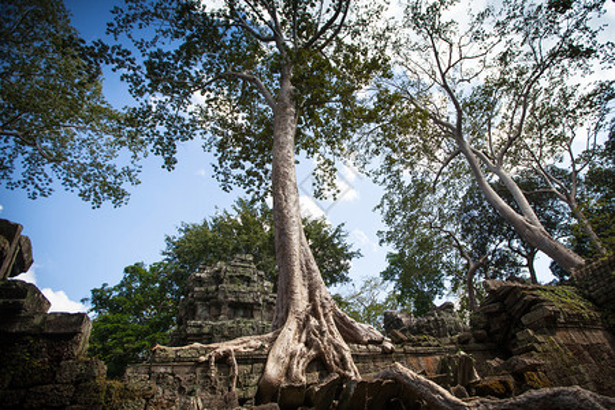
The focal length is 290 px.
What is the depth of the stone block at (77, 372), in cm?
201.5
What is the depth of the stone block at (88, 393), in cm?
198.9
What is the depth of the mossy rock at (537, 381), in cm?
361.1
